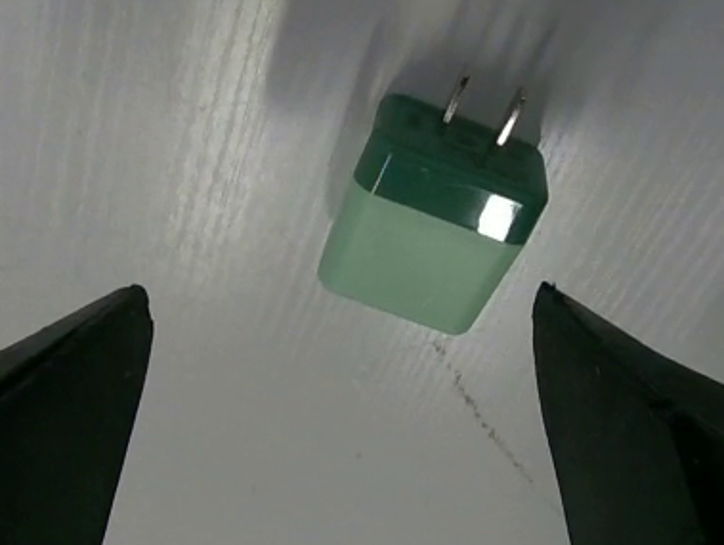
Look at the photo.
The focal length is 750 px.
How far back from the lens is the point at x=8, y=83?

18.5 centimetres

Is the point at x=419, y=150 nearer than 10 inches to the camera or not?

yes

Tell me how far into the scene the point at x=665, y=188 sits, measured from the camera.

17.9 centimetres

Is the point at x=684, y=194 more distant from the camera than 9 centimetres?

yes

